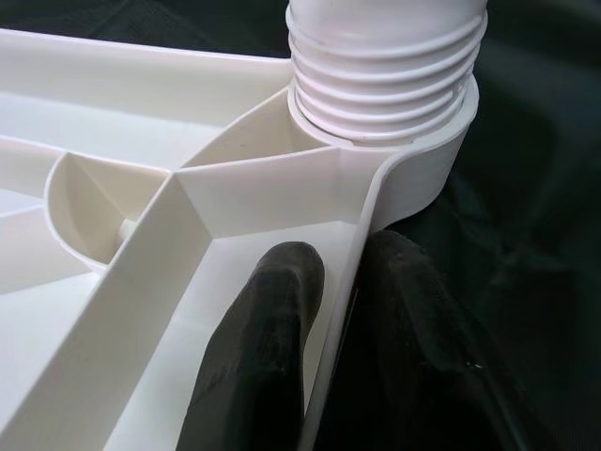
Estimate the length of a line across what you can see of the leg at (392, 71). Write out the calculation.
Physical size ≈ 4.5 cm
Edges: (294, 71), (470, 71)
Size in the image = 470 − 294 = 176 px
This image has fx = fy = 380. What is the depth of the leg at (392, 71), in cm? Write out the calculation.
Distance from the camera = focal length × physical size / size in the image = 380 × 4.5 / 176 = 9.7 cm
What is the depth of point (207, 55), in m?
0.155
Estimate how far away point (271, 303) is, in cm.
6.6
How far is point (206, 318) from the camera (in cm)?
12.2
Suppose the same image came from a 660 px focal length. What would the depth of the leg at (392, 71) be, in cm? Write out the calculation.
Distance from the camera = focal length × physical size / size in the image = 660 × 4.5 / 176 = 16.9 cm
